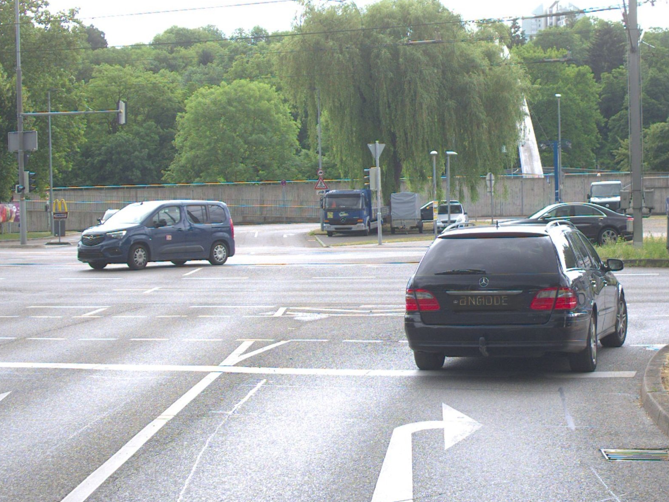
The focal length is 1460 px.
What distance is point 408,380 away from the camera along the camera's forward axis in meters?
14.2

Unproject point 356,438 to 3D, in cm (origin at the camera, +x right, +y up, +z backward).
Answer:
(16, -134, -1048)

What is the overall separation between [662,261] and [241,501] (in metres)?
26.0

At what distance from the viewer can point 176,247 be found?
37.8 m

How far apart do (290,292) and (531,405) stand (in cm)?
1637

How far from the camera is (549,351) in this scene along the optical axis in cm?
1325

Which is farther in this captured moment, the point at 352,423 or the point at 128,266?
the point at 128,266

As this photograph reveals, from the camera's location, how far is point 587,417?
1141cm

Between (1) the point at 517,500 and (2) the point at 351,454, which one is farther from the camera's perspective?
(2) the point at 351,454

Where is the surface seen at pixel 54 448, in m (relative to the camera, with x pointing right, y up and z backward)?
(-1.89, -1.33, -9.92)

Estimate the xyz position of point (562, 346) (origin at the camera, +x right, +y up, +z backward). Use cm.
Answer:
(209, -87, -1333)

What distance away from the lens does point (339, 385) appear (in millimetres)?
13778

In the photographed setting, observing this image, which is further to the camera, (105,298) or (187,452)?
(105,298)

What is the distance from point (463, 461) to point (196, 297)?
59.8 ft

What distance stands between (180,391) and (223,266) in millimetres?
24454

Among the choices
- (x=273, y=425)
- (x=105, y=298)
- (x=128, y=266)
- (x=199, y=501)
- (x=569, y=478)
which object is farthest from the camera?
(x=128, y=266)

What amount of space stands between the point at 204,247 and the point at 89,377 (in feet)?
78.3

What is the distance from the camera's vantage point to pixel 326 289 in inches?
1136

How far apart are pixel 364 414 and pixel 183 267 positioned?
87.2 ft

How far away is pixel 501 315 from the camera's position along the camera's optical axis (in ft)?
44.0

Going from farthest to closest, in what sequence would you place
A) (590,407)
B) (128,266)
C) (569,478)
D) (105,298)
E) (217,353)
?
(128,266)
(105,298)
(217,353)
(590,407)
(569,478)

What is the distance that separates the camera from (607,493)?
849cm

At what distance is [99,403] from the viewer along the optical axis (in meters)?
12.4
